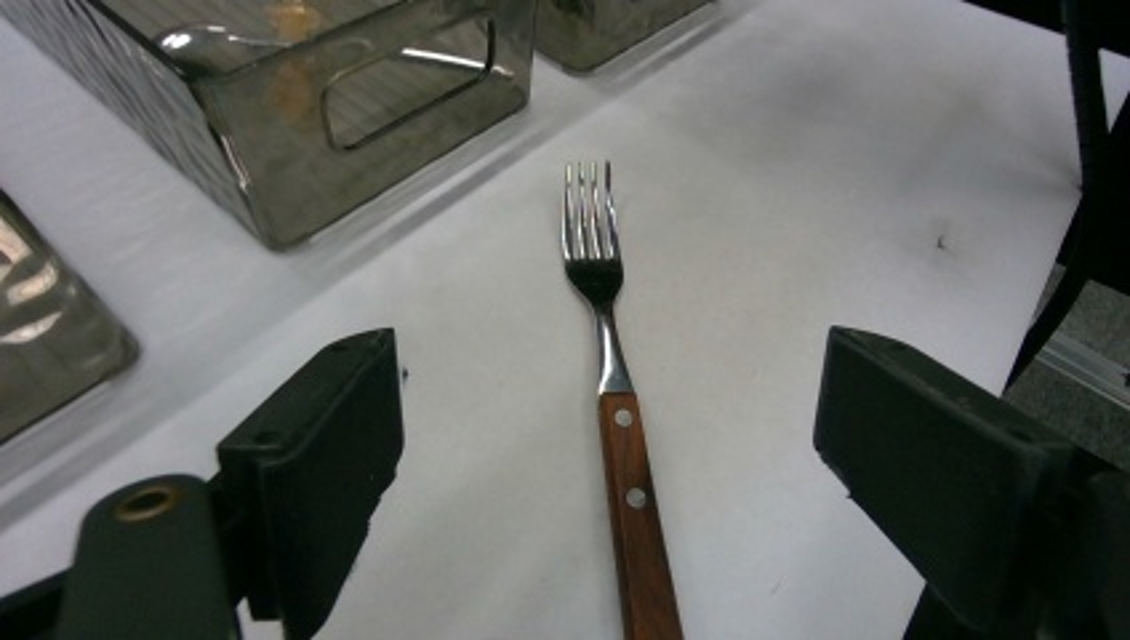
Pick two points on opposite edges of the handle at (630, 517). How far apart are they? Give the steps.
Actual size ≈ 1.4 cm
Edges: (610, 520), (658, 514)
Size in pixels = √((658 - 610)² + (520 - 514)²) = 48 px
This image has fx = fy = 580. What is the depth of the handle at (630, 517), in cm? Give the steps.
Depth = focal length × actual size / size in pixels = 580 × 1.4 / 48 = 16.9 cm
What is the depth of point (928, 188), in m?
0.290
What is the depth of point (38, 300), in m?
0.156
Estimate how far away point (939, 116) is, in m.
0.329
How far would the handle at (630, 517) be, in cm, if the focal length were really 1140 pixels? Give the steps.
Depth = focal length × actual size / size in pixels = 1140 × 1.4 / 48 = 33.2 cm
